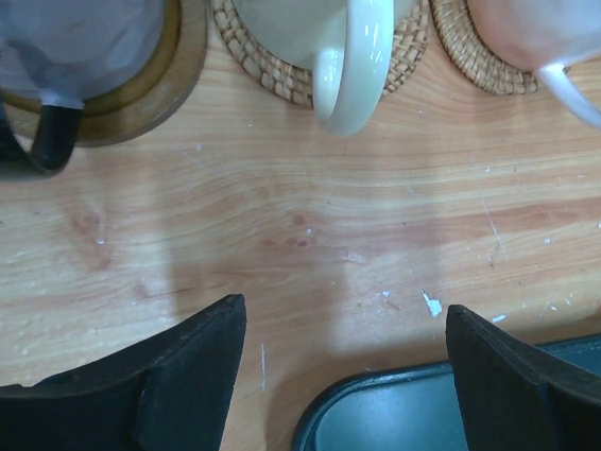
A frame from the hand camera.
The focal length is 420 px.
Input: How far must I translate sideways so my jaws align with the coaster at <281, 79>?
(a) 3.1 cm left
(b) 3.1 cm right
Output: (a)
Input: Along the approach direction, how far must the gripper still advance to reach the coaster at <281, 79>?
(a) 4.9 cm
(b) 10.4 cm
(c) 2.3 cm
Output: (b)
